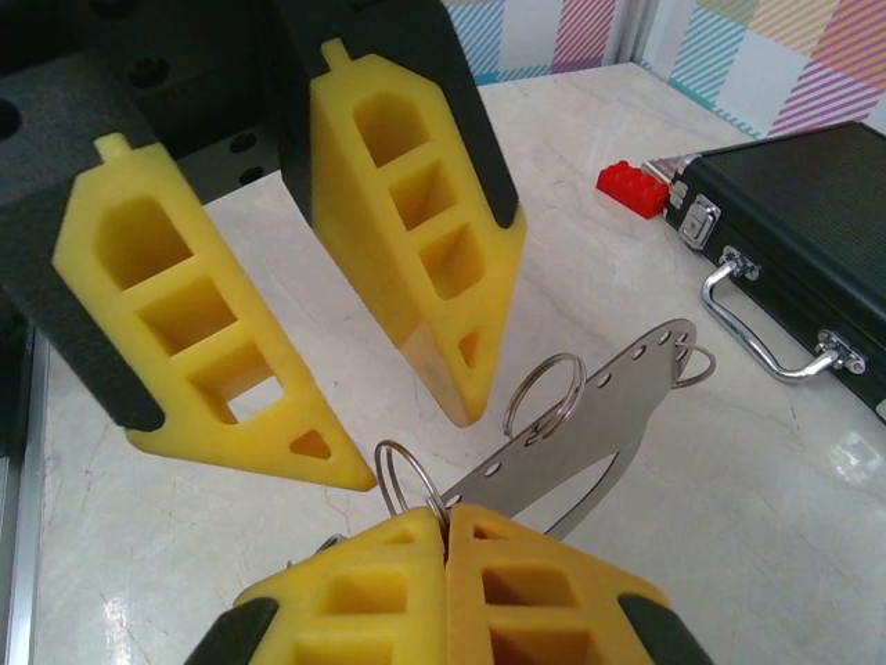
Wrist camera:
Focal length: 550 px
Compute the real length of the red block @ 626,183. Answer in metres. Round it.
Around 0.07 metres
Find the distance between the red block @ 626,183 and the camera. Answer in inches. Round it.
Around 20 inches
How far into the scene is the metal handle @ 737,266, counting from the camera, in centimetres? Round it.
Around 41 centimetres
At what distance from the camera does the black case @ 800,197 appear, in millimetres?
Around 410 millimetres
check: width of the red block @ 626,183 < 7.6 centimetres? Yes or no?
Yes
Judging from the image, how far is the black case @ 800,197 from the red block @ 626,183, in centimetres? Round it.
Around 14 centimetres
